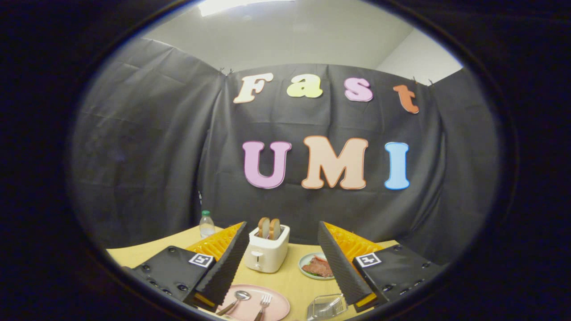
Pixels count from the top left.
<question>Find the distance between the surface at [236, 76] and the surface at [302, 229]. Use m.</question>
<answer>Somewhere around 1.516 m.</answer>
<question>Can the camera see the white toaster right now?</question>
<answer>Yes.</answer>
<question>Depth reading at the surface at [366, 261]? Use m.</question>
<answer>The depth is 0.059 m.</answer>
